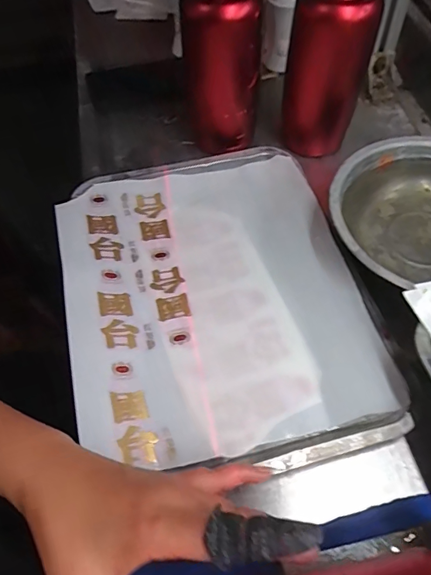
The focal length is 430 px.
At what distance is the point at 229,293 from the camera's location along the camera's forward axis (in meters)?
0.422

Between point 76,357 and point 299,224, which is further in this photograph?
point 299,224

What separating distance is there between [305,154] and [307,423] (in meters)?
0.336

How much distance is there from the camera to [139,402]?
35.2 cm

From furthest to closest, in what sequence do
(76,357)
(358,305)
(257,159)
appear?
(257,159) → (358,305) → (76,357)

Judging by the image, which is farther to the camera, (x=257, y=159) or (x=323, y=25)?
(x=257, y=159)

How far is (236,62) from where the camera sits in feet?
1.467

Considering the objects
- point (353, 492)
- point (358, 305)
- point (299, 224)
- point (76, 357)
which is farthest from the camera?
point (299, 224)

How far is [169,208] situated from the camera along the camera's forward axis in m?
0.483

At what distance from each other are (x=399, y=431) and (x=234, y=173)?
1.048 ft

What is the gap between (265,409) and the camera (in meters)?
0.353

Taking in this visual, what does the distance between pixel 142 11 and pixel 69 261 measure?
520 millimetres

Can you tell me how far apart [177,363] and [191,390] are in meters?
0.030

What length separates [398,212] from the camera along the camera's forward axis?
0.459 meters

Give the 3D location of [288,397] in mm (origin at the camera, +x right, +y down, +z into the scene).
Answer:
(62, 93, 357)

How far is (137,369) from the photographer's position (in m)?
0.371

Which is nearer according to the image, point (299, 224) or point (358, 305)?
point (358, 305)

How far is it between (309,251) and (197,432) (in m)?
0.209

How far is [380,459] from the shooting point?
13.26 inches

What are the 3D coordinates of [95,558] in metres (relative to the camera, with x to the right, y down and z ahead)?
(-0.064, 0.145, 0.221)

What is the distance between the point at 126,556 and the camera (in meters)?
0.218

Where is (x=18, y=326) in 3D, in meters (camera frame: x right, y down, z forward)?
(-0.418, 0.083, 0.907)

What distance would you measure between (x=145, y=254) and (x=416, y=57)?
479mm
